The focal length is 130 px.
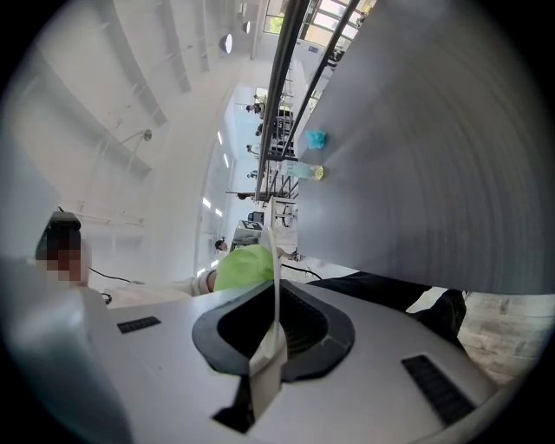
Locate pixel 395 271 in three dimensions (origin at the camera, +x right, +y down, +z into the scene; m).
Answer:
(0.217, 0.097, 0.183)

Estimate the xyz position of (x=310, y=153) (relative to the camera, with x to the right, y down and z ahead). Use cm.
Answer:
(16.5, -33.5, 61.1)

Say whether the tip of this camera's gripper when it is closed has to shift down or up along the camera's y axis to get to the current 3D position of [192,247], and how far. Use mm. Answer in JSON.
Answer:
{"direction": "down", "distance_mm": 519}

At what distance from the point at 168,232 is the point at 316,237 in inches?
105.82

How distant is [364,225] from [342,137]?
0.292 metres

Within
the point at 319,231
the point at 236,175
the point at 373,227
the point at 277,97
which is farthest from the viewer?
the point at 236,175

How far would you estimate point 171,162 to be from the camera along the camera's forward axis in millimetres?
2032

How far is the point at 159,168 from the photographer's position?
1885 mm

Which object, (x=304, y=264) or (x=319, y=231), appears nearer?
(x=319, y=231)

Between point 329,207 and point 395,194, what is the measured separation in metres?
0.232

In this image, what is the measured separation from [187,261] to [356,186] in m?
2.915

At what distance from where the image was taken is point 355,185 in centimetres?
31.4

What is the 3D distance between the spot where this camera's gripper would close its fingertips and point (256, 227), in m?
0.234

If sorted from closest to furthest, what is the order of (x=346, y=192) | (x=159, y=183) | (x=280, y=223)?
(x=346, y=192) < (x=159, y=183) < (x=280, y=223)

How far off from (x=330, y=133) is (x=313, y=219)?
1.157 feet

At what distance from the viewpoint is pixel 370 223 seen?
0.257 m

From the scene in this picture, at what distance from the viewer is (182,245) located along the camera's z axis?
2.191m

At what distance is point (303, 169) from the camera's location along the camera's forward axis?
1.481 feet

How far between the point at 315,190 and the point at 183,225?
103.52 inches

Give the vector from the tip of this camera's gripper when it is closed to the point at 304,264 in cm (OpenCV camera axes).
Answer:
(47.3, 71.2, 202.5)

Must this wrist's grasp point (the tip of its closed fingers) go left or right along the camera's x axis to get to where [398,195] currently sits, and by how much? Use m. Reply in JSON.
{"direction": "right", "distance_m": 0.235}

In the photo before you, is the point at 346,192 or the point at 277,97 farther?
the point at 277,97

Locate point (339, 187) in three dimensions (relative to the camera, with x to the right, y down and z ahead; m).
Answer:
(0.195, -0.099, 0.382)

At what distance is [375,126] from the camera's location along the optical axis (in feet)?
0.754

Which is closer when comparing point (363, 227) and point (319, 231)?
point (363, 227)

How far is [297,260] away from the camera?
2.425 metres

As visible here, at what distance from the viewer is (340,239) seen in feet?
1.166
